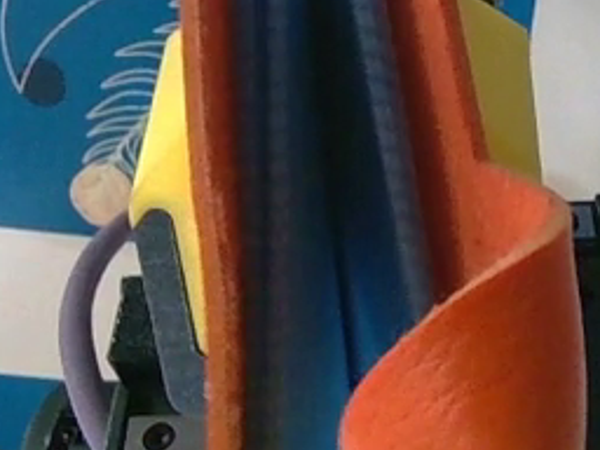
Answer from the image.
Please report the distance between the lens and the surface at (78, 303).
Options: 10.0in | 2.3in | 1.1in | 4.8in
10.0in
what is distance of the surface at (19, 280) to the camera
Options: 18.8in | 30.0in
30.0in
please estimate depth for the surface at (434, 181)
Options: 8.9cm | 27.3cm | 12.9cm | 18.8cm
8.9cm
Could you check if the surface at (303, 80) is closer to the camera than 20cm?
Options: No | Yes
Yes
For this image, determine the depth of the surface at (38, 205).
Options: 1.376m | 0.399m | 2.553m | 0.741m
0.741m
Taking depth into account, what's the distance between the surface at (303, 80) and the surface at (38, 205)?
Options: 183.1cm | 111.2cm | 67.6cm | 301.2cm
67.6cm
